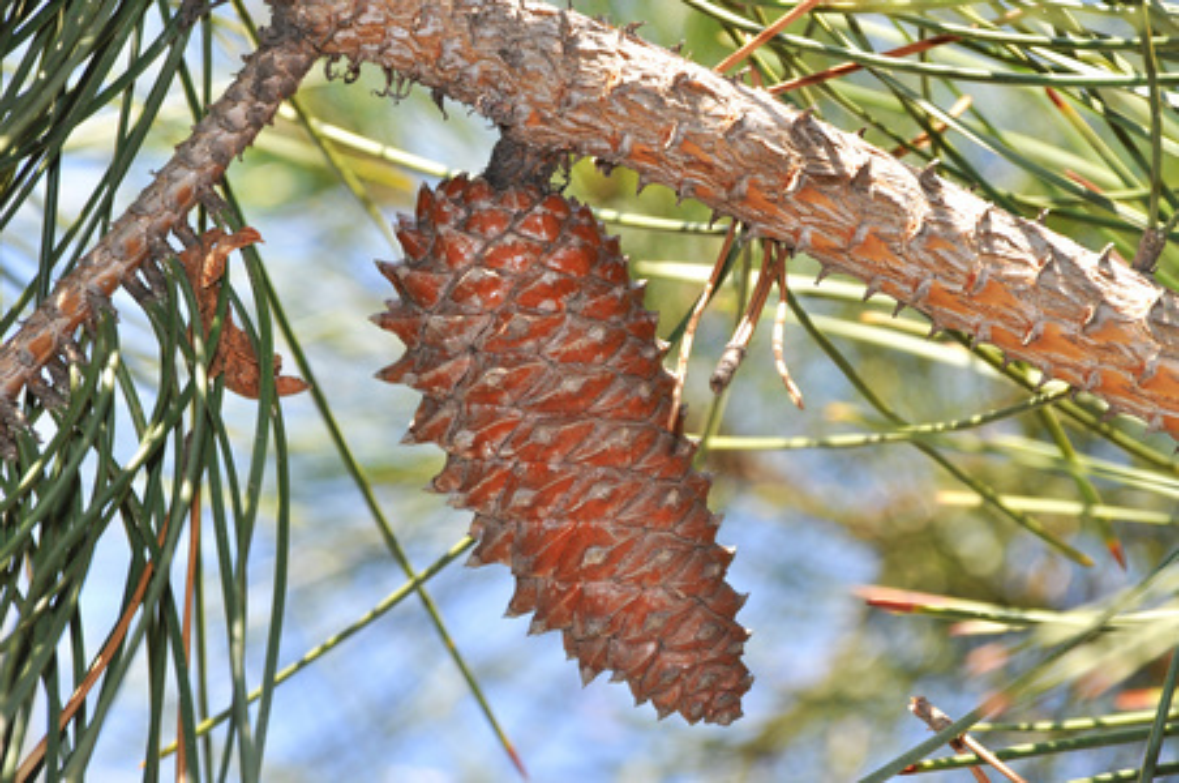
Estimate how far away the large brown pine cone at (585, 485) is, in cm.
100.0
